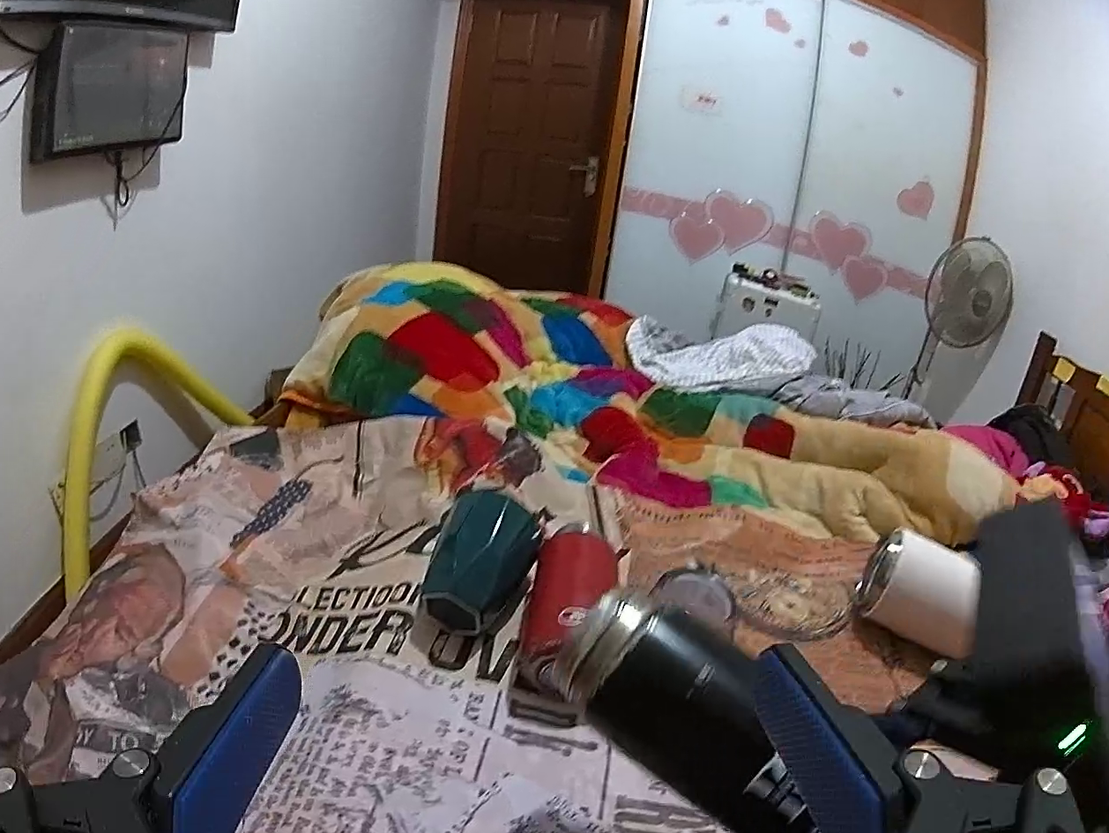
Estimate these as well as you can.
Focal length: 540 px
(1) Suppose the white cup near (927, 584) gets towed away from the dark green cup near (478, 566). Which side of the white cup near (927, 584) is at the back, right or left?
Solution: left
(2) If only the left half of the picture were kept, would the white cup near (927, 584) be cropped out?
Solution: yes
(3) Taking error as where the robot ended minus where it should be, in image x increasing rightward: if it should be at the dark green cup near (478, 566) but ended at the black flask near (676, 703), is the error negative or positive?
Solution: positive
